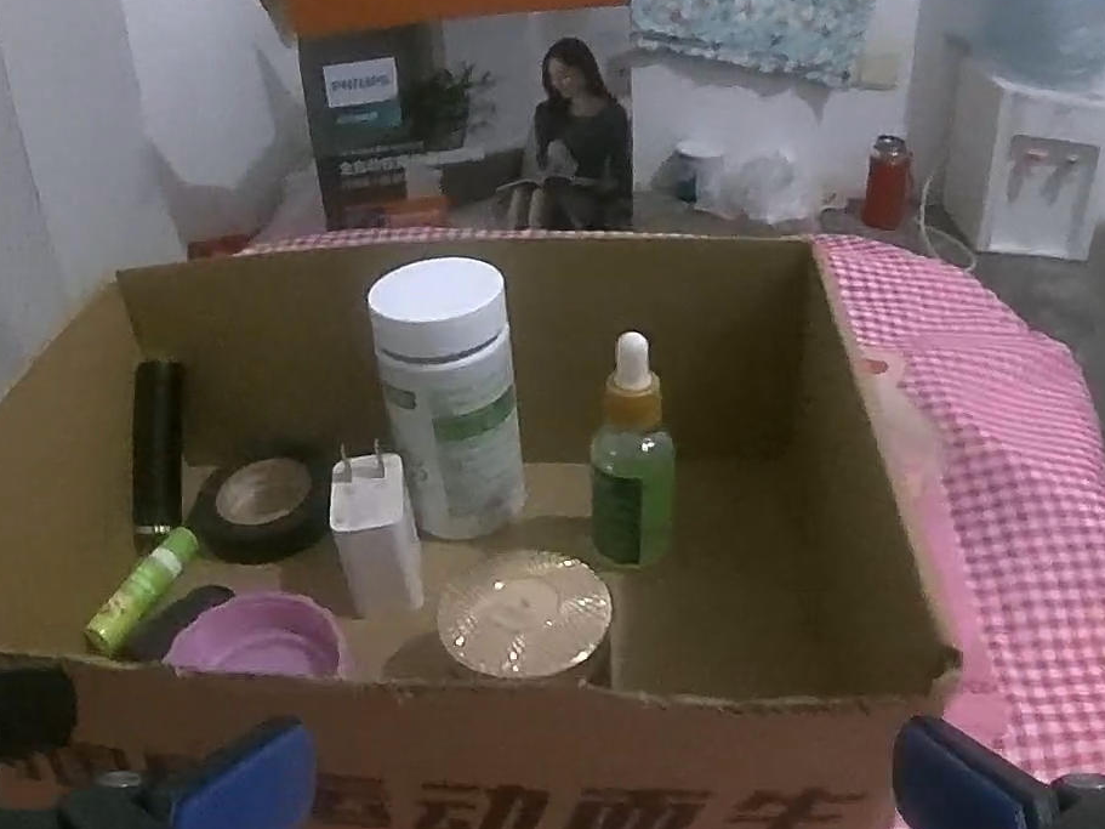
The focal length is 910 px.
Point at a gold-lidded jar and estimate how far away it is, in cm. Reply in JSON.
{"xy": [520, 614], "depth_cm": 28.0}
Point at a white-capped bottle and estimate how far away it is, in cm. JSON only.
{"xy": [450, 408], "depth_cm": 32.1}
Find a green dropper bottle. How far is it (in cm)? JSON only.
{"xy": [630, 456], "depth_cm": 32.0}
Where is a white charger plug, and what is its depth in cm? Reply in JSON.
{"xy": [374, 538], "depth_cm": 30.9}
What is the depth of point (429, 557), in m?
0.357
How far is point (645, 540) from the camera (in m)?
0.340
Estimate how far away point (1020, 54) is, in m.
1.368
